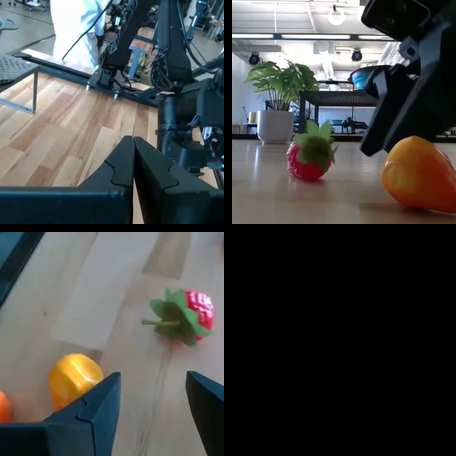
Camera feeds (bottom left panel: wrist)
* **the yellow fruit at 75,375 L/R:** Left
